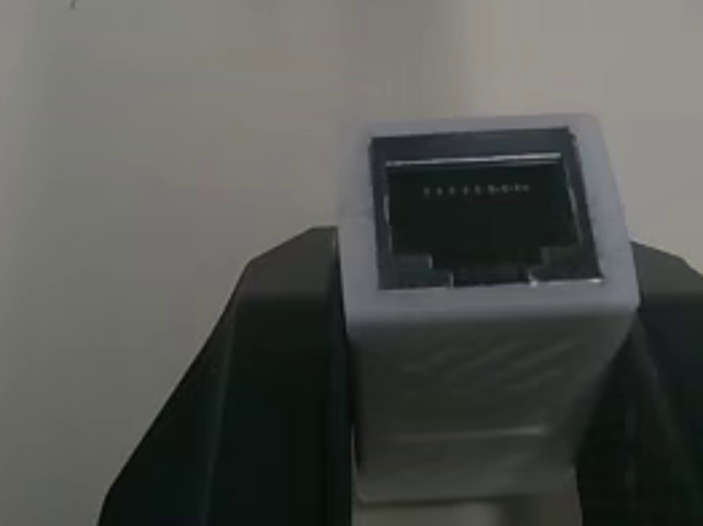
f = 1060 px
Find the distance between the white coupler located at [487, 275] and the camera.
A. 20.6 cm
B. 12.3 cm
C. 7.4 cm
C

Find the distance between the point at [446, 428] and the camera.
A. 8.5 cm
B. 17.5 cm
A

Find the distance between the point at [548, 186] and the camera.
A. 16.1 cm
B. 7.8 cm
B

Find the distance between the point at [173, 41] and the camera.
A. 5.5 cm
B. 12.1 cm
B

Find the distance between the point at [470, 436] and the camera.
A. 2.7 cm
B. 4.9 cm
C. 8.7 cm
C

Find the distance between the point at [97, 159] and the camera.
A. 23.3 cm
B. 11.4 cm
B

